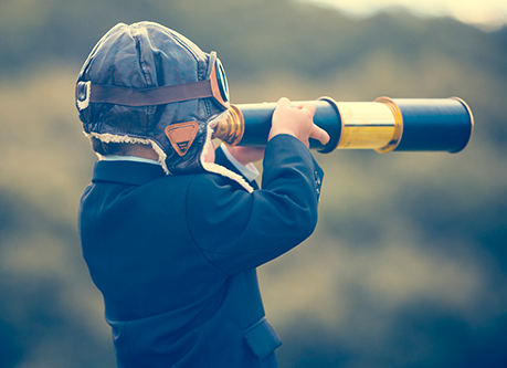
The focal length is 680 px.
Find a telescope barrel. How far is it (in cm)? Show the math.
Location: (363, 124)
Opposite edges: (218, 126), (472, 124)
Span in pixels = sqrt((472 - 218)^2 + (126 - 124)^2) = 254 px
True span: about 38.0 cm
Depth = focal length * true span / span in pixels = 680 * 38.0 / 254 = 101.7 cm
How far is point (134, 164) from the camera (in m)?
0.814
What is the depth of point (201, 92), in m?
0.804
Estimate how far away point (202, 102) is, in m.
0.813
